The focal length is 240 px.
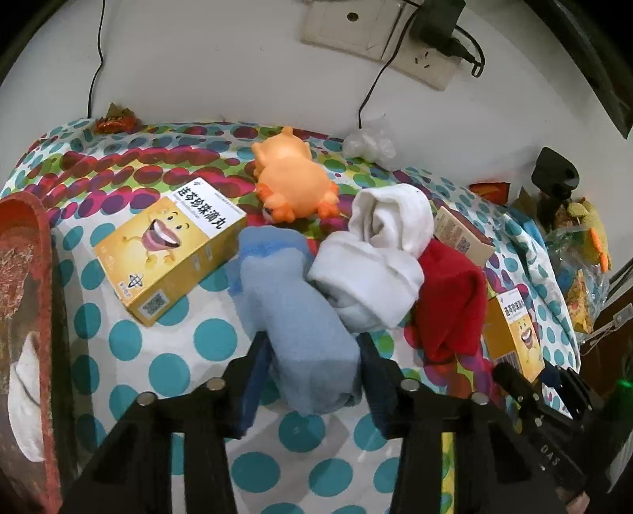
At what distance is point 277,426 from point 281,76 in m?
0.302

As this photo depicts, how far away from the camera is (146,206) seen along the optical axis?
0.151 metres

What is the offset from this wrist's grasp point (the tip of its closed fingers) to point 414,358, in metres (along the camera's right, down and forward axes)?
(0.067, 0.022, 0.013)

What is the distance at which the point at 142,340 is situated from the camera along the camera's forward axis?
108mm

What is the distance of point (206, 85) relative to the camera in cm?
19.4

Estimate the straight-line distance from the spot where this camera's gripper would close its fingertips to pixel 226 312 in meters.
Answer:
0.050

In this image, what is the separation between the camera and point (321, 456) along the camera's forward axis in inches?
3.98

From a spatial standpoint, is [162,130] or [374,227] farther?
[162,130]

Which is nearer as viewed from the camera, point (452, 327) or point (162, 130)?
point (452, 327)

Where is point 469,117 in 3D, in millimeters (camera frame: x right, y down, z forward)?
(199, -198, 214)

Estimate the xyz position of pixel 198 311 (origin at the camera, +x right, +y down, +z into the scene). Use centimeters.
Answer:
(-6.5, 2.2, 12.6)

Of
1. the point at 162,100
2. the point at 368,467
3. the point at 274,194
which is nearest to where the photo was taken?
the point at 368,467

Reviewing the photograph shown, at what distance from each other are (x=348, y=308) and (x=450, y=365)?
0.102 m

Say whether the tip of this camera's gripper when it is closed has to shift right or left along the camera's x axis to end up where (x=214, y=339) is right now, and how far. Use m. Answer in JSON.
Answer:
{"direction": "left", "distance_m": 0.053}

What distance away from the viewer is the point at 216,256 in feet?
0.440

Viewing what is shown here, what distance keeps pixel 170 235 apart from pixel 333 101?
227mm

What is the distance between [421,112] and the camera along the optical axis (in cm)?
22.3

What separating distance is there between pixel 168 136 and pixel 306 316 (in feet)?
0.824

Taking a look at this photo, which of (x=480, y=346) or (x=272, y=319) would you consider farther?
(x=480, y=346)

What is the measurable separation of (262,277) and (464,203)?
0.993ft

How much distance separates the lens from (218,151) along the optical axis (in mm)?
204

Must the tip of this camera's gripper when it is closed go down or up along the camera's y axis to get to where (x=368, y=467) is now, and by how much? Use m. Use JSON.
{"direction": "down", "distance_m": 0.074}

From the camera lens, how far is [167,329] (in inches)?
4.56

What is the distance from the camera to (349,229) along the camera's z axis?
157mm

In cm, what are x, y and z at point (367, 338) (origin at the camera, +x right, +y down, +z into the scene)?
(2.5, 3.0, 10.8)

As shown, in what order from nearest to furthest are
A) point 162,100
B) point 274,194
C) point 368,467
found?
point 368,467, point 274,194, point 162,100

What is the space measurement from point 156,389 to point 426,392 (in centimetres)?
12.4
